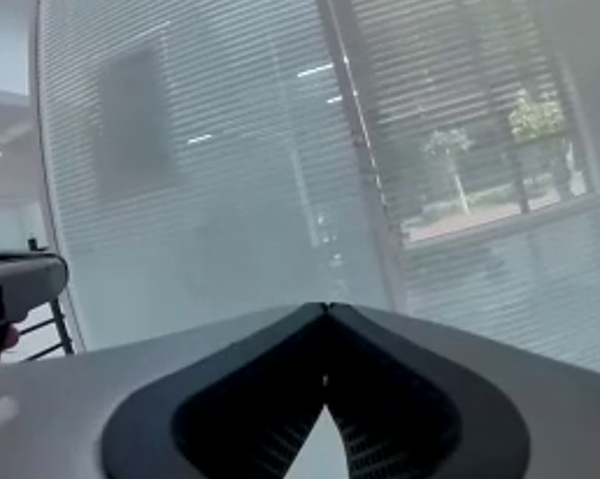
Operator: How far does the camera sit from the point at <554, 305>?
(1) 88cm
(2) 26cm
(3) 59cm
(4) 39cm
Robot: (3)
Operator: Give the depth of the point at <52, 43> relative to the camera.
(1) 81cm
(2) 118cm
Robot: (1)
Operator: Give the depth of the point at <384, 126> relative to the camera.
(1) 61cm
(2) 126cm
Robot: (1)
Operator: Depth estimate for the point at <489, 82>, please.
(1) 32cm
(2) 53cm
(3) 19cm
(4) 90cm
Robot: (2)
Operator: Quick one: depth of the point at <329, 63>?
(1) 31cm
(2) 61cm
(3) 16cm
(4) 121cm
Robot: (2)
